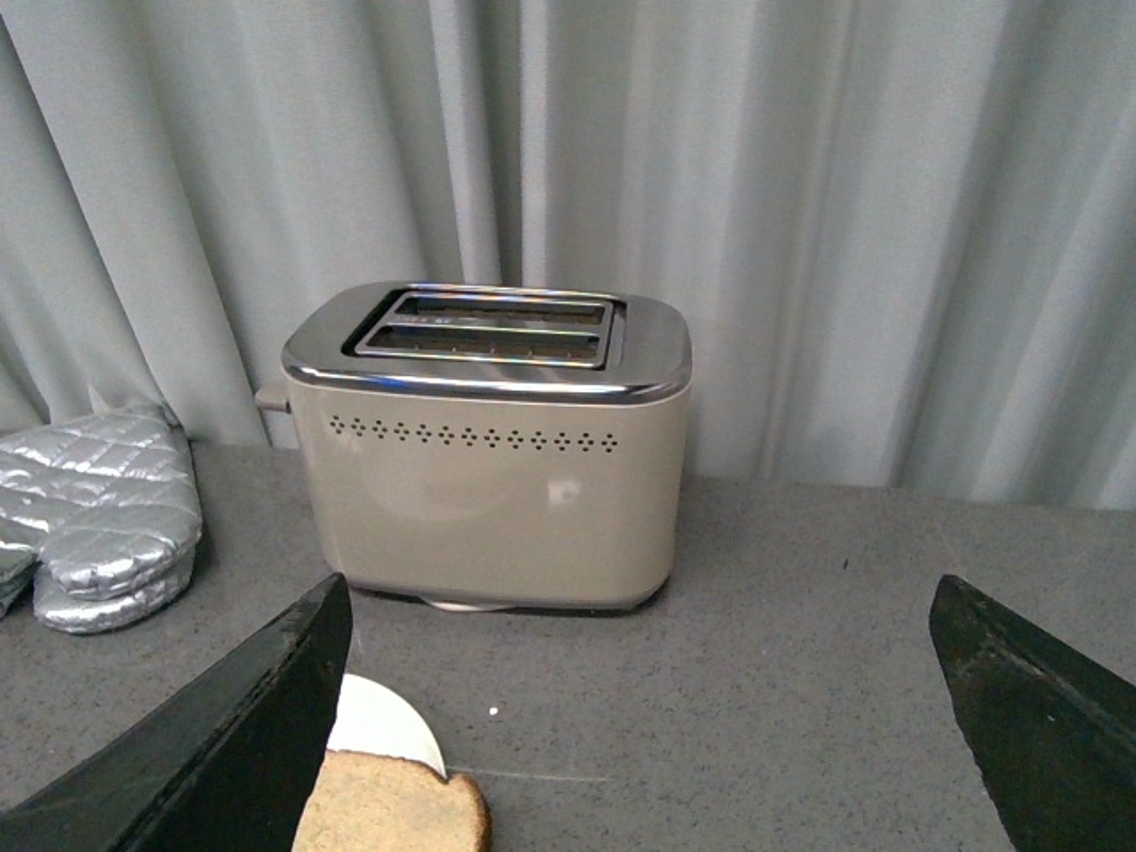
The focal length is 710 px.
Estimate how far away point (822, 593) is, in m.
0.504
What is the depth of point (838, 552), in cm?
54.3
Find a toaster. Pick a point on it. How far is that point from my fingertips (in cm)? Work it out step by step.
Where the fingertips would meet: pixel (624, 593), depth ≈ 10.0 cm
Toaster: pixel (490, 433), depth ≈ 40.2 cm
Forward = object depth - fingertip depth = 40.2 - 10.0 = 30.2 cm
Right of the fingertips ≈ -5.2 cm
Down from the fingertips ≈ -2.3 cm
Distance = sqrt(forward^2 + right^2 + down^2) = sqrt(30.2^2 + (-5.2)^2 + (-2.3)^2) = 30.7 cm
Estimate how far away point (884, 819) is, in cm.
36.1
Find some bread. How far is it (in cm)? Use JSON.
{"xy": [373, 803], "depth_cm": 34.8}
